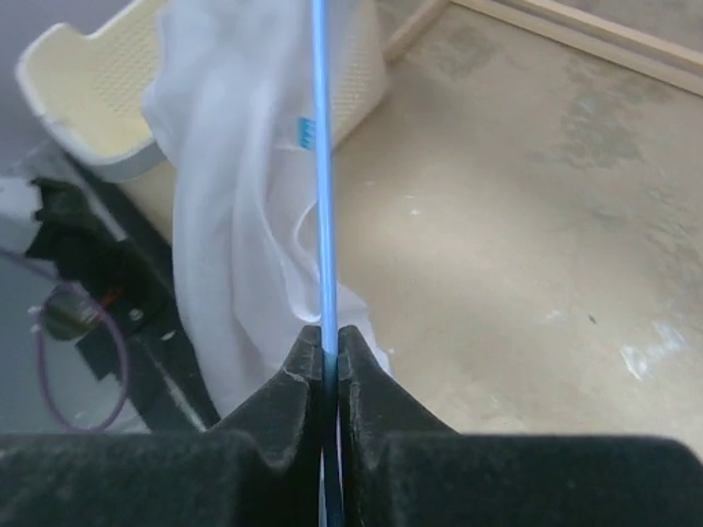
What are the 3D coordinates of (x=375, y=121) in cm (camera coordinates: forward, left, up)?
(69.6, -3.0, 18.2)

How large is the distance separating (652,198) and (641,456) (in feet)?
2.004

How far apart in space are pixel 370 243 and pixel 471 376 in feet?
0.618

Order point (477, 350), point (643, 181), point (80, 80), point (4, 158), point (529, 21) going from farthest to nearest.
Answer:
1. point (4, 158)
2. point (529, 21)
3. point (80, 80)
4. point (643, 181)
5. point (477, 350)

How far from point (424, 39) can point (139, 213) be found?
45.1 centimetres

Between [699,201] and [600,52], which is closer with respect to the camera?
[699,201]

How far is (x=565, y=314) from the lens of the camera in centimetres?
53.1

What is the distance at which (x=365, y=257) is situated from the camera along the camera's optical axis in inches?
24.06

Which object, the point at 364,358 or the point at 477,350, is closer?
the point at 364,358

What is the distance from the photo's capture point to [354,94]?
647 millimetres

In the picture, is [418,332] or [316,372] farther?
[418,332]

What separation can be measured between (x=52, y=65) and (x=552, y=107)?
1.925ft

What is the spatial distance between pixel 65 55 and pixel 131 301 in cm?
30.1

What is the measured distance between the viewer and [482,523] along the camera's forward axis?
31mm

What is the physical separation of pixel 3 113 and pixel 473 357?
0.720 m

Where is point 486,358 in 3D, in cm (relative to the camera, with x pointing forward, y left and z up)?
(53.0, -13.2, -9.4)

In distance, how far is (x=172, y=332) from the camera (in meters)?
0.616

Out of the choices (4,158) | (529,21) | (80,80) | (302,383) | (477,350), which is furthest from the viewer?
(4,158)

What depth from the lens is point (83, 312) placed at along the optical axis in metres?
0.647

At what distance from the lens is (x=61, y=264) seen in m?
0.577

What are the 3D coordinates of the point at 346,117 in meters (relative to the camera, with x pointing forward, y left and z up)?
(0.660, 0.006, 0.178)

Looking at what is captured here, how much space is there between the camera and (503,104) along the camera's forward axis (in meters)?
0.661

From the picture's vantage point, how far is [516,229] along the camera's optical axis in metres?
0.583
